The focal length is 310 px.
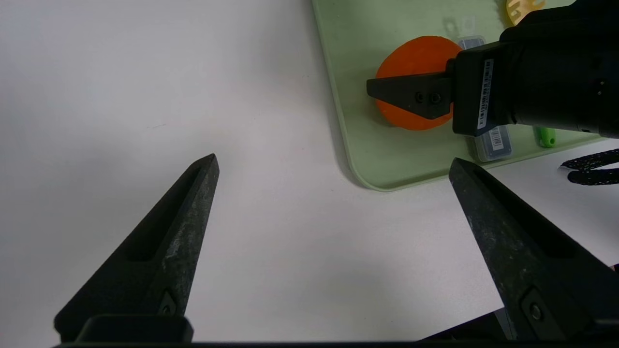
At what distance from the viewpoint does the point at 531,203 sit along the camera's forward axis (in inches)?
12.93

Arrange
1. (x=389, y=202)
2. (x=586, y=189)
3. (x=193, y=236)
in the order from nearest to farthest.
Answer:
(x=193, y=236), (x=389, y=202), (x=586, y=189)

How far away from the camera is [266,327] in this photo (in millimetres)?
256

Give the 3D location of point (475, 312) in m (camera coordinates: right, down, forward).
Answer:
(0.163, 0.134, 0.302)

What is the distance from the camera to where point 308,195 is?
10.74 inches

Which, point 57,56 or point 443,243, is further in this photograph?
point 443,243

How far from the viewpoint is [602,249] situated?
0.346m

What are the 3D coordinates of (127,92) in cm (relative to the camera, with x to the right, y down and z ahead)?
(-14.4, -6.7, 24.5)

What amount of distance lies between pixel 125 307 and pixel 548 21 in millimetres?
229

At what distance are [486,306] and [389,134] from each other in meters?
0.197

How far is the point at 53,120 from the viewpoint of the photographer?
0.232 metres

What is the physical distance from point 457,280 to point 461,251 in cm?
2.9

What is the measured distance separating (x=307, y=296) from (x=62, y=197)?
0.204 metres

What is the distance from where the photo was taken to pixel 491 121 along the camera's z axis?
0.641ft

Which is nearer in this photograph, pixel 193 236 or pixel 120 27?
pixel 193 236

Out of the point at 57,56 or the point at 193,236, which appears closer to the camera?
the point at 193,236

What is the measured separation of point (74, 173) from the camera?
23.2 cm

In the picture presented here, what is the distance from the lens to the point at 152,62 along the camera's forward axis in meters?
0.252

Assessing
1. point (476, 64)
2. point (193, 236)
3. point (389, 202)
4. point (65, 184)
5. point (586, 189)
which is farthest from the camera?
point (586, 189)

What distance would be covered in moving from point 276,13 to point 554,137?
1.023ft

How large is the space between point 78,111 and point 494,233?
11.05 inches

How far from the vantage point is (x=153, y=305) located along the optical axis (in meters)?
0.071

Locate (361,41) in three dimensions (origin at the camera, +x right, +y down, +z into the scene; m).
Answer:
(0.050, -0.127, 0.295)
